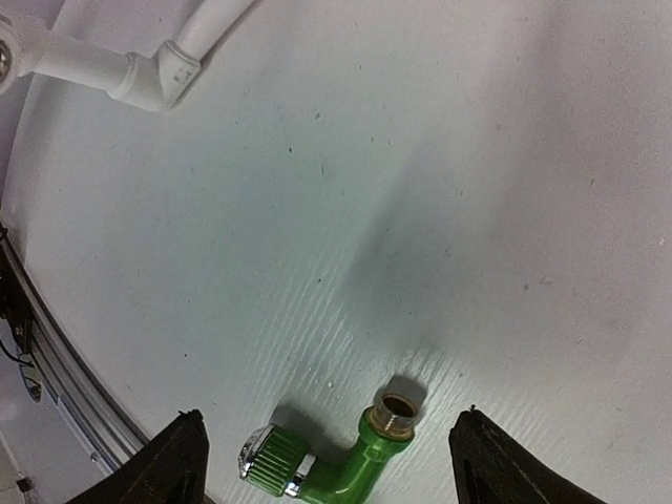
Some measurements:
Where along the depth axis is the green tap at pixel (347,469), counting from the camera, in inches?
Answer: ~6.3 in
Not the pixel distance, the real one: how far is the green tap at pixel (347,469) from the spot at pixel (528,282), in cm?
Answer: ~12.5 cm
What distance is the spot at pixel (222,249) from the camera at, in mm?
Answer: ~211 mm
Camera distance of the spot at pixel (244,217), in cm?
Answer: ~20.2 cm
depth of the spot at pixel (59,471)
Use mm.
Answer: ~378 mm
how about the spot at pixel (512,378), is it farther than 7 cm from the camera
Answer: yes
